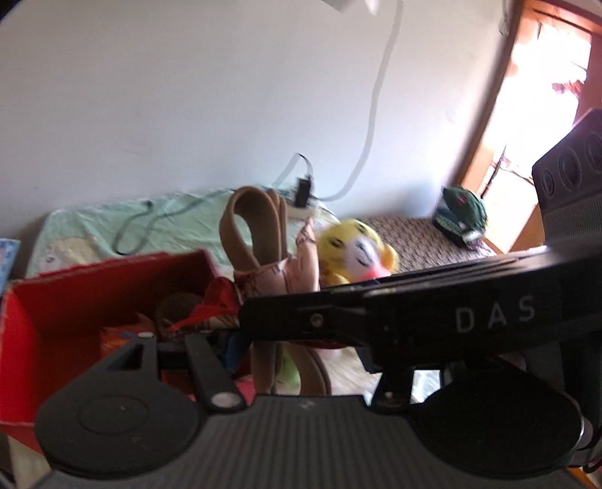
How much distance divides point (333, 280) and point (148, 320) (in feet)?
0.862

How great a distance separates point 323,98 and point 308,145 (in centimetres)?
15.5

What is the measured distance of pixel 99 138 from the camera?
1.593ft

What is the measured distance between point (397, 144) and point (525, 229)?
2.755 ft

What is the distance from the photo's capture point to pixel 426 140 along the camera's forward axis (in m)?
1.102

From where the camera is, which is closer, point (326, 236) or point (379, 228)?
point (326, 236)

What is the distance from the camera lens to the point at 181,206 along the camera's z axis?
2.134 ft

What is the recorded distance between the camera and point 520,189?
1.384m

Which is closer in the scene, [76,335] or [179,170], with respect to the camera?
[76,335]

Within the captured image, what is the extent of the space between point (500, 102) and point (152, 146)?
164.9 cm

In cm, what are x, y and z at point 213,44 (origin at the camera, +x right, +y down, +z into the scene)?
(-23.0, -48.7, 50.0)

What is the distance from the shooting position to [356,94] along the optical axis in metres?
0.790

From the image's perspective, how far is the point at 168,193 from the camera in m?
0.680

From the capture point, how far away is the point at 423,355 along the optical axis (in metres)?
0.070

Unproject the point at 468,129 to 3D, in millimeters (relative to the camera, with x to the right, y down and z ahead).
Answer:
(832, -636, 1210)

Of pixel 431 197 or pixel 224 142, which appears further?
pixel 431 197

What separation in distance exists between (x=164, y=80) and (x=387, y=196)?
0.967 meters

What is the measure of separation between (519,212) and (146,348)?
191.2 centimetres

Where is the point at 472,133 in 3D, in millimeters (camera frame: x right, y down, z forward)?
(879, -635, 1238)

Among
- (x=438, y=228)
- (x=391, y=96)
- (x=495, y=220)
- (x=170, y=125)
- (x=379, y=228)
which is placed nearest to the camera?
(x=170, y=125)

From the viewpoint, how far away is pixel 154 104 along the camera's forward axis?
0.520 meters

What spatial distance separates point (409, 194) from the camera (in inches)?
49.49

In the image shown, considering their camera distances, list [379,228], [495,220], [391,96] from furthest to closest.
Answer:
[495,220], [379,228], [391,96]
